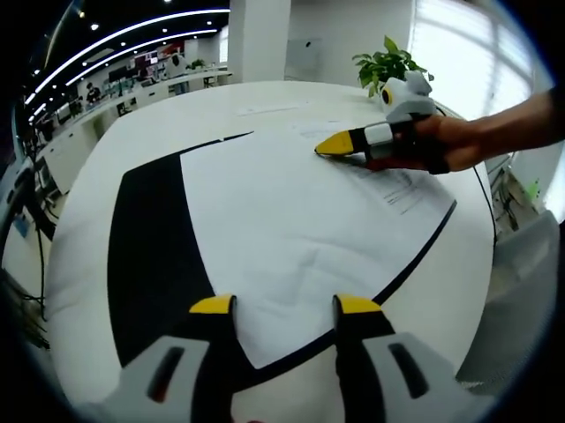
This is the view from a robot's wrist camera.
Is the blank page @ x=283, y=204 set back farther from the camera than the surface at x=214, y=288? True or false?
True.
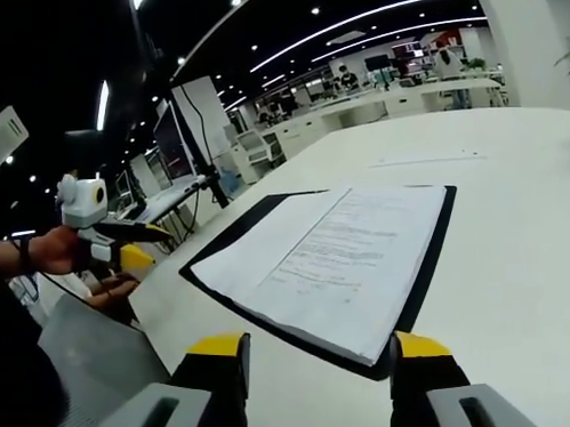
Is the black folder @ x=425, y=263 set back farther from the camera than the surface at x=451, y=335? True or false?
True.
